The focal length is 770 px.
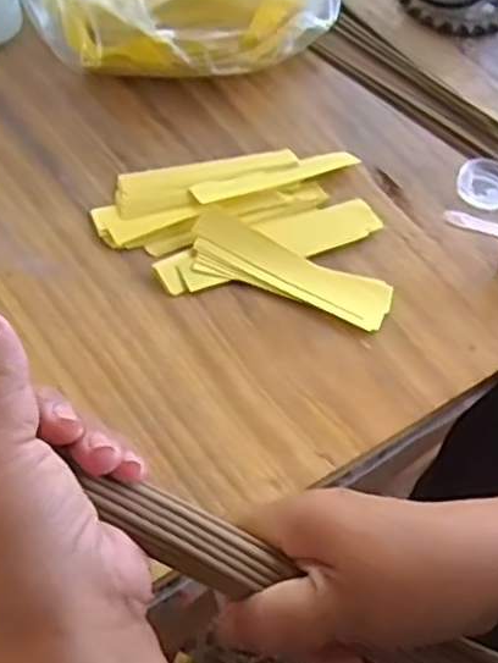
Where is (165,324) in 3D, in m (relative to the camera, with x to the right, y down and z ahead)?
(-0.046, -0.004, 0.427)

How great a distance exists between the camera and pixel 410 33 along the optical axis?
1.960 feet

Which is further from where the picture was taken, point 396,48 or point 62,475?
point 396,48

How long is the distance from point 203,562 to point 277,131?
339 mm

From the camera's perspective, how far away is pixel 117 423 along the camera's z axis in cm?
39.2

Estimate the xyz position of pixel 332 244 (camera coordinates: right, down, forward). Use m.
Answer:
(0.050, -0.051, 0.468)

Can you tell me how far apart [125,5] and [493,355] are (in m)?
0.312

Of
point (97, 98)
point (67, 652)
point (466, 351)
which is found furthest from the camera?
point (97, 98)

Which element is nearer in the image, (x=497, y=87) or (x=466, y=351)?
(x=466, y=351)

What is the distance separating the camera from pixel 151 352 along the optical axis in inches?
16.38

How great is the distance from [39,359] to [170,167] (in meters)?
0.155

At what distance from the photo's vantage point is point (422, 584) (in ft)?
0.827

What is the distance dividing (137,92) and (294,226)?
0.155m

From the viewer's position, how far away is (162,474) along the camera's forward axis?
375mm

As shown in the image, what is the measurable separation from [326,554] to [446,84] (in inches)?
15.87

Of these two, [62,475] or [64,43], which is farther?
[64,43]

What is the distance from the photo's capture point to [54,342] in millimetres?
414

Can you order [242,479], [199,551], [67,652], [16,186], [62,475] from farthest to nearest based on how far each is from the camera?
[16,186] > [242,479] > [199,551] > [62,475] > [67,652]

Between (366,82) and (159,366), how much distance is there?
0.275m

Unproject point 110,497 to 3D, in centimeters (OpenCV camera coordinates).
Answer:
(-4.6, 5.6, 25.3)

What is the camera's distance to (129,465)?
0.254 m

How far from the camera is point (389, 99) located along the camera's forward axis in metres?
0.548

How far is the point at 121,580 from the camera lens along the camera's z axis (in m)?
0.233
